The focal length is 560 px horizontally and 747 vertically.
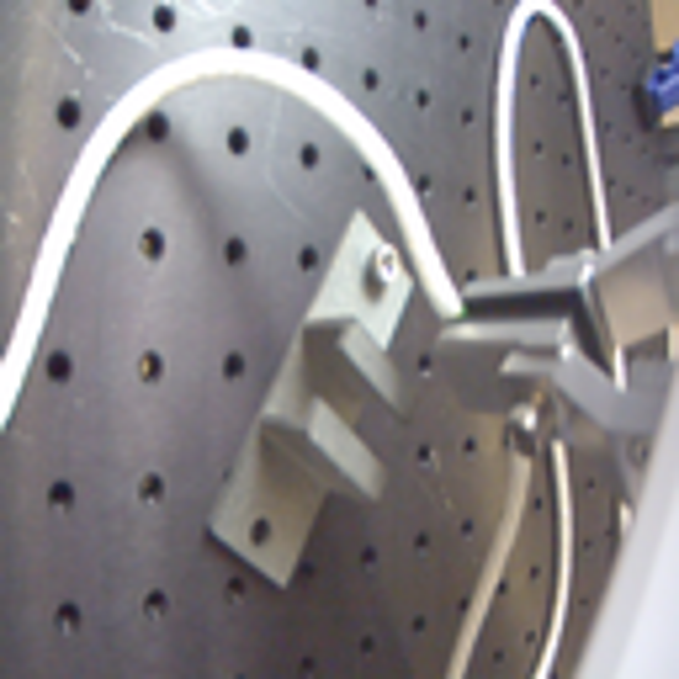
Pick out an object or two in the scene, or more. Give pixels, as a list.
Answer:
- cable [241,66]

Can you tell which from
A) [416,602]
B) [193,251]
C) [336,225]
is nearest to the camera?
[193,251]

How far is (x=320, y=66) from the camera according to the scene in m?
0.17

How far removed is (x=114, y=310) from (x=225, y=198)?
40 millimetres

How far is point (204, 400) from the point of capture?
15.3 centimetres

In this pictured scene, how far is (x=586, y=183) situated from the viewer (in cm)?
26.6

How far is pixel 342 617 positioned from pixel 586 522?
153 mm

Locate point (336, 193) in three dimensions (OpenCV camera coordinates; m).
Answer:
(-0.003, -0.036, 0.178)

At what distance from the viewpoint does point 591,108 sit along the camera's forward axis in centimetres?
27.1

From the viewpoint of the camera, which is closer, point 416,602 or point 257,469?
point 257,469

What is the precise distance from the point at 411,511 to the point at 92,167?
0.14 meters

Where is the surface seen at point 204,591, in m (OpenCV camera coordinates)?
(-0.041, 0.054, 0.152)

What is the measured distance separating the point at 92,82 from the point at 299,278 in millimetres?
75

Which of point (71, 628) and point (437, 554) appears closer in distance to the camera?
point (71, 628)

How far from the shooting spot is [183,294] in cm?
14.9

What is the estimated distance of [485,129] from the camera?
221 mm

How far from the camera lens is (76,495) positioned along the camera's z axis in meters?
0.13

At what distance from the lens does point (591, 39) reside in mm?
275
